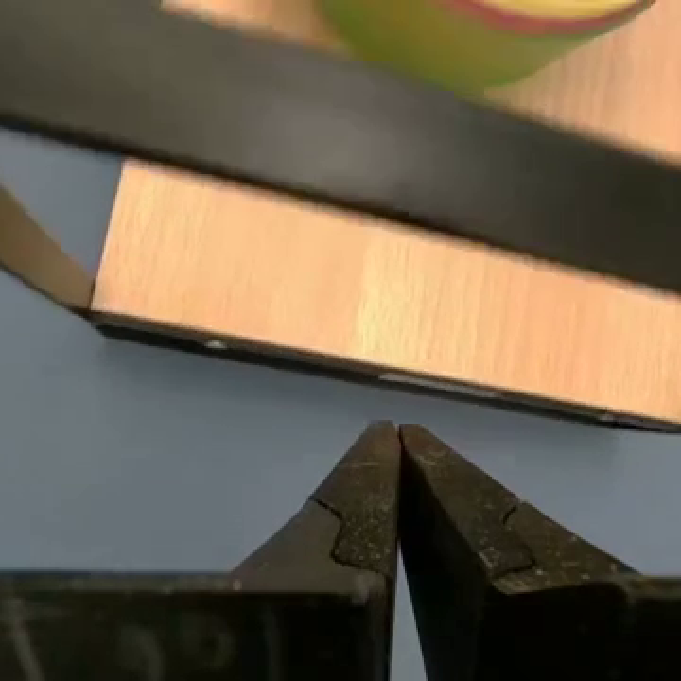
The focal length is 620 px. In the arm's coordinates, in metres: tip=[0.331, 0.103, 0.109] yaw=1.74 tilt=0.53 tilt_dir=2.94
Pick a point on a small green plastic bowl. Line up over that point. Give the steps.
Small green plastic bowl: at (470, 46)
Where the gripper would land: (297, 443)
Gap right in the image ≈ 0.035 m
Gap up in the image ≈ 0.111 m
Image right, in the arm's axes = (cos(yaw), sin(yaw)) = (cos(1.74), sin(1.74)) = (-0.168, 0.986)
Image up, in the arm's axes = (-sin(yaw), cos(yaw)) = (-0.986, -0.168)
Move = gap right × image right + gap up × image up = 0.035 × (-0.168, 0.986) + 0.111 × (-0.986, -0.168) = (-0.115, 0.016) m
Goal = tip + move = (0.331, 0.103) + (-0.115, 0.016) = (0.216, 0.119) m
Length of the move = √((-0.115)² + 0.016²) = 0.116 m
Lined up to begin with (within 0.02 m)? 0.116 ≥ 0.02, so no
